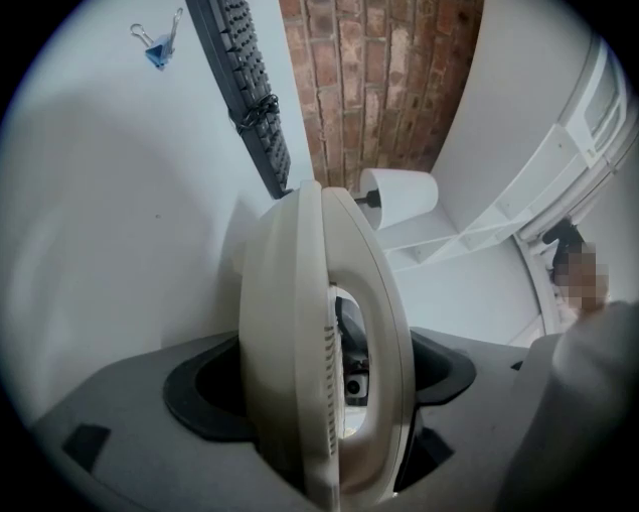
Question: Depth of the handset near <386, 341> from the viewer?
Answer: It's 5.6 cm away.

Question: Can you tell how far the spot at <284, 184> is from the camera?
Answer: It's roughly 24.5 cm from the lens.

Question: Tell me the distance from the viewpoint to the spot at <279, 196>.
Answer: 25.0 cm from the camera.

